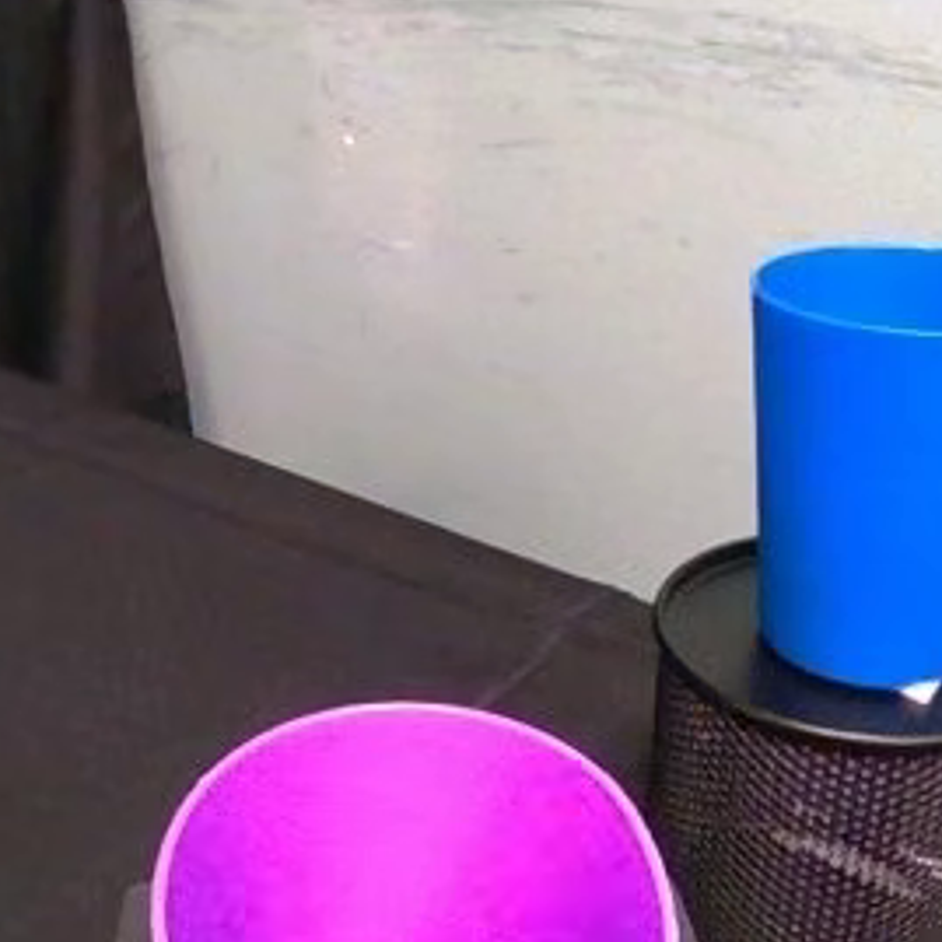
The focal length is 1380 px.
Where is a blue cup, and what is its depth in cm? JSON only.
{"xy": [912, 365], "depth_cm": 25.3}
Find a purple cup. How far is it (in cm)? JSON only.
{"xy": [414, 908], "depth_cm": 17.1}
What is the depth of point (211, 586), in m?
0.532
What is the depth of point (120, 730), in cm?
45.0
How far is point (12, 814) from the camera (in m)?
0.416
